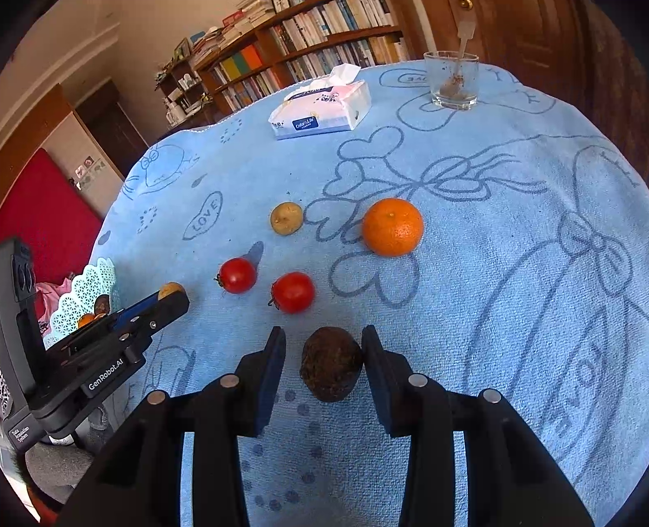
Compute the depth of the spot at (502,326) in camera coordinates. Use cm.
approximately 11.1 centimetres
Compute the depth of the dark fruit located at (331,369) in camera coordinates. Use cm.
approximately 9.7 centimetres
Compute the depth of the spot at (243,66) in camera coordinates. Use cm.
approximately 131.8 centimetres
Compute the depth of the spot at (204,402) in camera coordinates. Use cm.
approximately 6.2 centimetres
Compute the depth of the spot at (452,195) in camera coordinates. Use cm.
approximately 17.5 centimetres
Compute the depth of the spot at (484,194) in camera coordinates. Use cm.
approximately 16.5 centimetres
